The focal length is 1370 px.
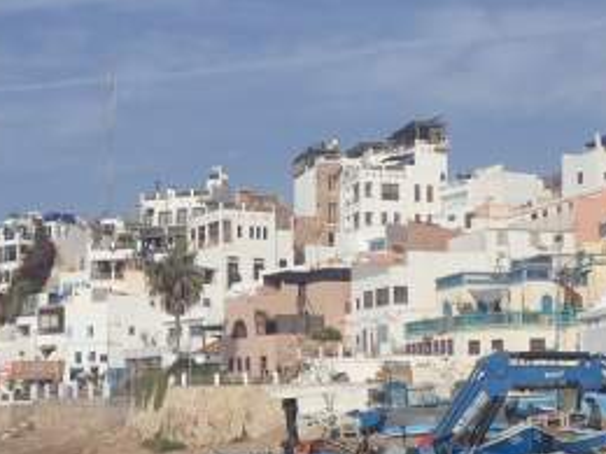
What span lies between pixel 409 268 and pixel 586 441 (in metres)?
43.7

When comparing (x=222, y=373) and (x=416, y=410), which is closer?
(x=416, y=410)

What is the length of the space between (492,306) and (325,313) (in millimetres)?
14052

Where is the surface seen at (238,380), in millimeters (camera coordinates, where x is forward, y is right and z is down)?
(55819, -2621, 6314)

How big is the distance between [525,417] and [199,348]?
5639 centimetres

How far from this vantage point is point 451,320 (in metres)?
53.1

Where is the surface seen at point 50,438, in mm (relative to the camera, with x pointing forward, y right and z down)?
(62138, -11686, 9811)

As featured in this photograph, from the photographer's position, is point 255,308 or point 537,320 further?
point 255,308

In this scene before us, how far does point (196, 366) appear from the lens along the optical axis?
66683 millimetres

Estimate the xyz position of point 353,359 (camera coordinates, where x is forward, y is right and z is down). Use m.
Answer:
(53.50, 1.95, 5.20)

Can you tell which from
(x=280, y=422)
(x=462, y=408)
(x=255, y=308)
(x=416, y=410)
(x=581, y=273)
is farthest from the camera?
(x=255, y=308)

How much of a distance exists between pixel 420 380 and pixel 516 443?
33740mm

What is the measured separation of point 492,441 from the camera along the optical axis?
50.5ft

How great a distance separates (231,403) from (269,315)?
20.6m

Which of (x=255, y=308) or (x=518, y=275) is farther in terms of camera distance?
(x=255, y=308)

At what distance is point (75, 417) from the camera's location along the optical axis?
64.6m

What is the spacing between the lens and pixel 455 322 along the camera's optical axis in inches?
2083

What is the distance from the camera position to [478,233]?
6662 centimetres

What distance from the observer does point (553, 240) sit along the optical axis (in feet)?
218

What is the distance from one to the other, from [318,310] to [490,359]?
55396mm

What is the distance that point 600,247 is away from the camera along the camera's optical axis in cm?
6389

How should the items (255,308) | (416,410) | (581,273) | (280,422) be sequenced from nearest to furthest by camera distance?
1. (416,410)
2. (280,422)
3. (581,273)
4. (255,308)

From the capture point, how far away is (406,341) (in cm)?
5786
